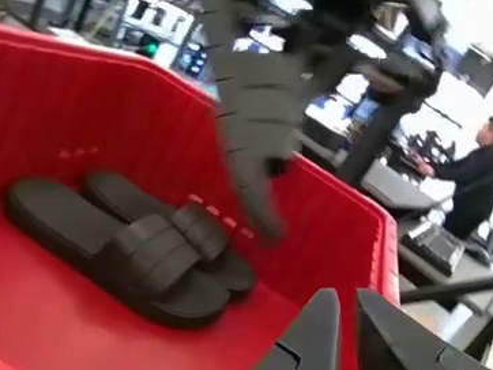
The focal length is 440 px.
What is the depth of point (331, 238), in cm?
60.5
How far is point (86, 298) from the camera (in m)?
0.42
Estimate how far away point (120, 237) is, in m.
0.43
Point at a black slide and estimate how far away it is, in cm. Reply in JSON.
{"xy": [136, 257], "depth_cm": 42.6}
